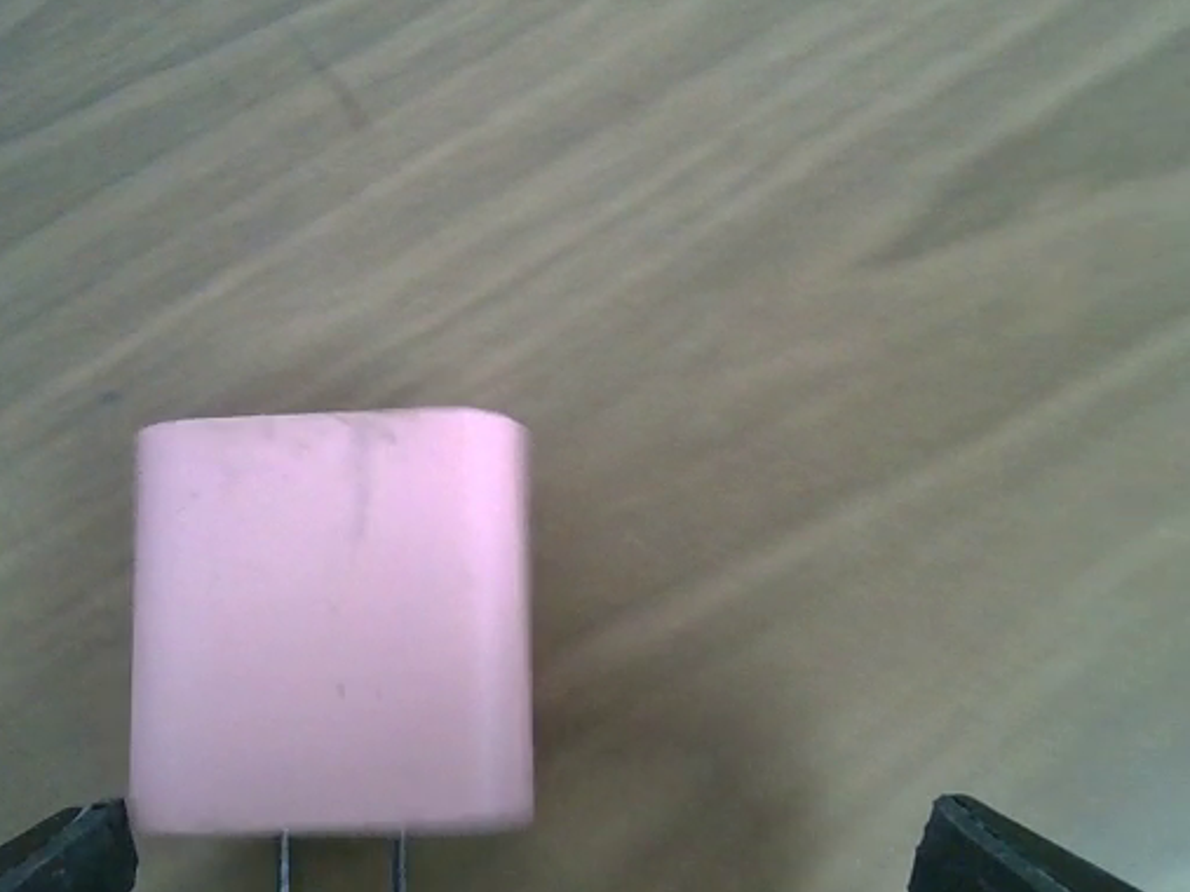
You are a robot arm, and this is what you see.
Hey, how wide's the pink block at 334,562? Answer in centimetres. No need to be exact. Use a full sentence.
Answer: In reality, the pink block at 334,562 is 4 centimetres wide.
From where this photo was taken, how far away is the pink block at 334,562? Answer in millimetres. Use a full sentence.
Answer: The distance from the camera to the pink block at 334,562 is 91 millimetres.
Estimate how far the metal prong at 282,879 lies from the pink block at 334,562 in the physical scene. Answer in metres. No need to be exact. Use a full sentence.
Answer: The pink block at 334,562 and the metal prong at 282,879 sit about 0.05 metres from each other.
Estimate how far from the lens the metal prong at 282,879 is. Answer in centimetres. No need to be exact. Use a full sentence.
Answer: Along the camera's viewing axis, the metal prong at 282,879 is 11 centimetres out.
